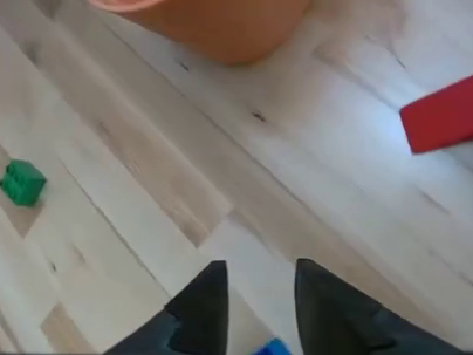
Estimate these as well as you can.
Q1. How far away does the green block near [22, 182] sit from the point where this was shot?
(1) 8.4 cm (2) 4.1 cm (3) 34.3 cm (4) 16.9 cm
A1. 3

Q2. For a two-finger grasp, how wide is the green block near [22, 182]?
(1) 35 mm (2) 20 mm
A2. 1

